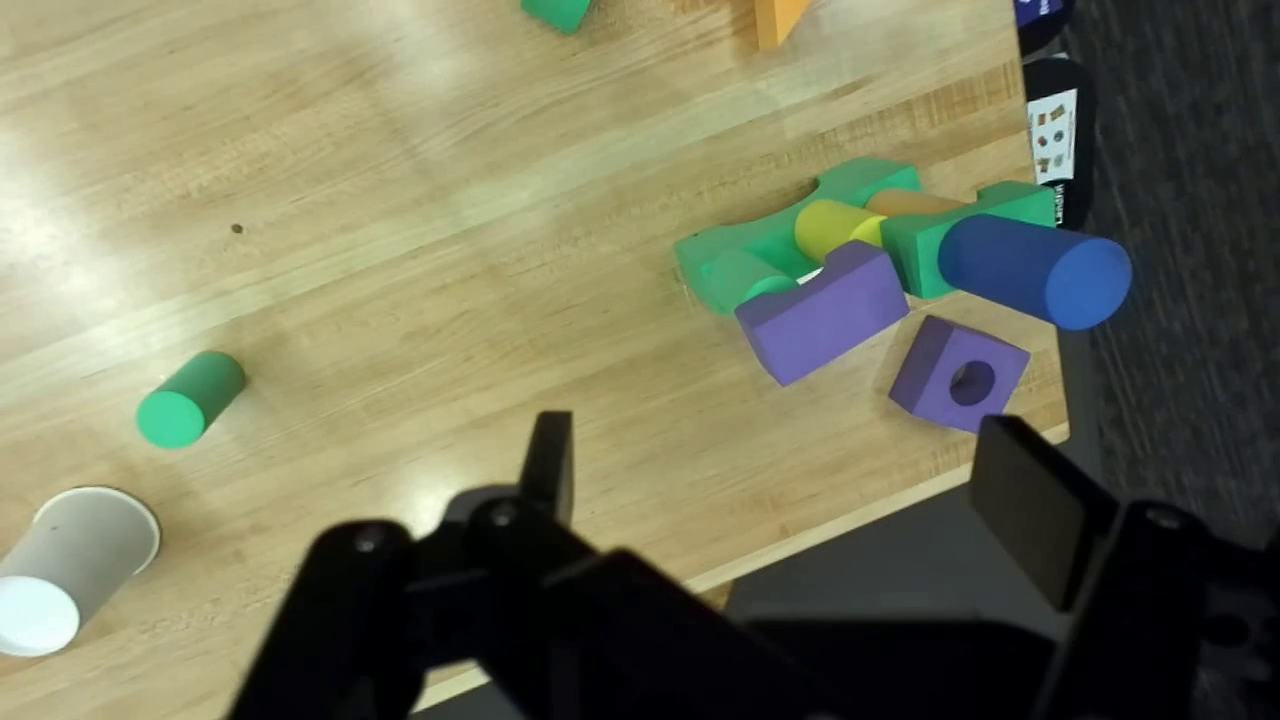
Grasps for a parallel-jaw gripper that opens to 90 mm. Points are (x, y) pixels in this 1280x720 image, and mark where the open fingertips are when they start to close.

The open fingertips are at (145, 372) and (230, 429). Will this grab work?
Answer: Yes

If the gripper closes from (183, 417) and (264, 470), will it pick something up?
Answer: No

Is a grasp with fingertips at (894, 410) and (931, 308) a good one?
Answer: Yes

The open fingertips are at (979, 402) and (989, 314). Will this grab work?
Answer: Yes

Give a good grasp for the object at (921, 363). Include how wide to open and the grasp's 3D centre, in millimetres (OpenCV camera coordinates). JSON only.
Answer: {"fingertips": [[896, 410], [949, 312]], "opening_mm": 90, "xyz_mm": [230, 2, 600]}

